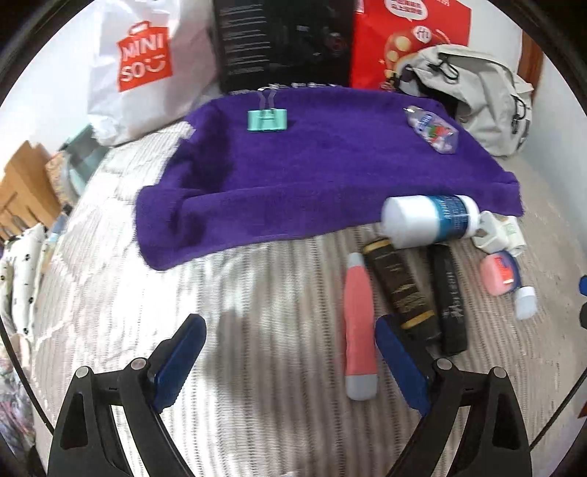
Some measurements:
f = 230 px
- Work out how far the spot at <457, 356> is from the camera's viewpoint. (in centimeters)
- 10.4 centimeters
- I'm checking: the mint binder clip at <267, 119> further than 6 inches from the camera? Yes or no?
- yes
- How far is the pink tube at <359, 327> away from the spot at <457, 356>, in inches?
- 2.9 inches
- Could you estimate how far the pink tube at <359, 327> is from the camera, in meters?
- 0.115 meters
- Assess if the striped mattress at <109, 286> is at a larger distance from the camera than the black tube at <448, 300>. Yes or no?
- yes
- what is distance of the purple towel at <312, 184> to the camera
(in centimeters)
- 13.2 centimeters
